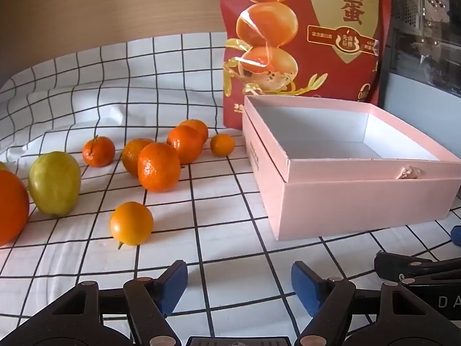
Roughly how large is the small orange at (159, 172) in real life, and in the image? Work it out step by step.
Real size ≈ 4.6 cm
Opposite edges: (159, 142), (159, 192)
Size in the image = 192 - 142 = 50 px
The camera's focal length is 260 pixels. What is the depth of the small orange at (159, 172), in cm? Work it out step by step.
Distance from the camera = focal length × real size / size in the image = 260 × 4.6 / 50 = 23.9 cm
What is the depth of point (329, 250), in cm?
18.3
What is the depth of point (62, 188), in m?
0.200
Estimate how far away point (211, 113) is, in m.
0.384
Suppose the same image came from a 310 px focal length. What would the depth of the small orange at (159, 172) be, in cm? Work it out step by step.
Distance from the camera = focal length × real size / size in the image = 310 × 4.6 / 50 = 28.5 cm
